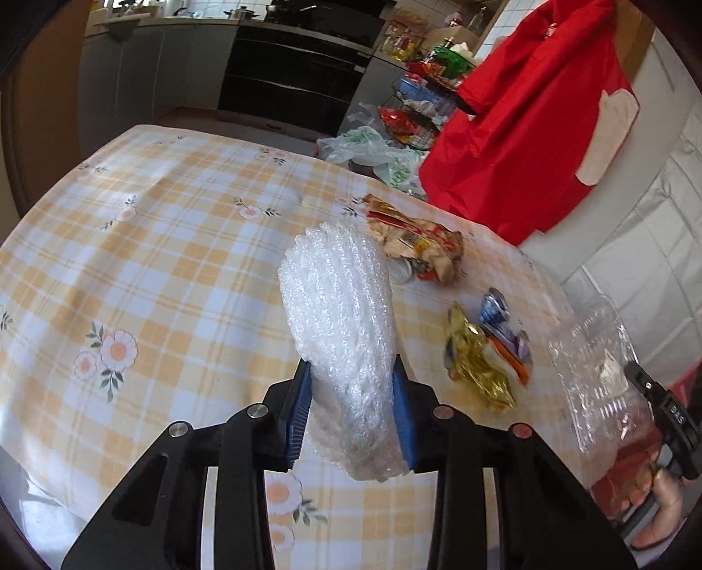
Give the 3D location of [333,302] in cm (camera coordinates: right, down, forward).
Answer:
(-0.8, 0.6, 14.2)

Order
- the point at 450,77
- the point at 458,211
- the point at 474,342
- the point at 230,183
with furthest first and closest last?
the point at 450,77 → the point at 458,211 → the point at 230,183 → the point at 474,342

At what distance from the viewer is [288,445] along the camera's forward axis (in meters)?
0.07

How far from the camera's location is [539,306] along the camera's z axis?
48.3 cm

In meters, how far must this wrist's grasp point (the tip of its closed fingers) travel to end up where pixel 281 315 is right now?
0.14

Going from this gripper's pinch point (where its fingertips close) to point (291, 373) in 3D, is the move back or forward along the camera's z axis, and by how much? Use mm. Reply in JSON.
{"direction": "forward", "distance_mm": 88}

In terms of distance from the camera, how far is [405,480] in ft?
0.63

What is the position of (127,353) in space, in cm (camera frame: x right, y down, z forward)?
(-18.4, 5.2, 16.5)

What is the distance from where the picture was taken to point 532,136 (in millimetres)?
373

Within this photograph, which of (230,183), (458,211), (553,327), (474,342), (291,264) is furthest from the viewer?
(458,211)

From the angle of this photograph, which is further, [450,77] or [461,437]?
[450,77]

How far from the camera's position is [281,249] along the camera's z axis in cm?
30.0

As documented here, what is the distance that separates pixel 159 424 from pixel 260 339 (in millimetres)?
118

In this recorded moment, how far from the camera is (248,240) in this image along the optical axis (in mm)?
289

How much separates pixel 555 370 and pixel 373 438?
0.47 m

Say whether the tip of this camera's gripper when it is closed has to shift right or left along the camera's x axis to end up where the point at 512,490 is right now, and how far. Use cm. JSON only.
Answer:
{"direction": "right", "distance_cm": 4.2}

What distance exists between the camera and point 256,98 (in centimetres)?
140.8

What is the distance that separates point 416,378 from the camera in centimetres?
26.3

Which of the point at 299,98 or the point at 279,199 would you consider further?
the point at 299,98

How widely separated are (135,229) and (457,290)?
0.44m

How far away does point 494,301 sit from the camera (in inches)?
12.91

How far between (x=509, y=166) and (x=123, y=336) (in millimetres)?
653

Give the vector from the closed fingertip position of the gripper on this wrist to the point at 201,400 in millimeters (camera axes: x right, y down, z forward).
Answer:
(-114, 49, 44)

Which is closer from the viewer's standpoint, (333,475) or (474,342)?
(333,475)

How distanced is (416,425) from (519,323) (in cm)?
43.9

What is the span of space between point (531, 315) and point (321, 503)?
49.2 centimetres

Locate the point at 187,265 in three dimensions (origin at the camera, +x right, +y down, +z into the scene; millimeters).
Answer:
(-164, -27, 239)
